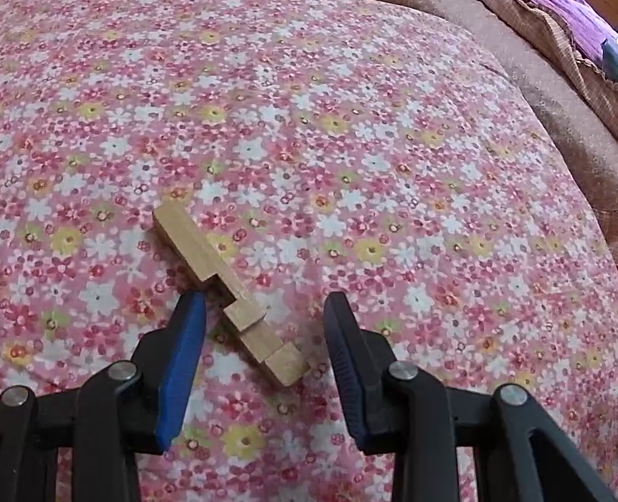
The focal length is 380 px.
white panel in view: No
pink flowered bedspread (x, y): column 92, row 144
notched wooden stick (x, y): column 223, row 290
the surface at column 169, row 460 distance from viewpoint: 0.097 m
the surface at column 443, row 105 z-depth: 0.216 m
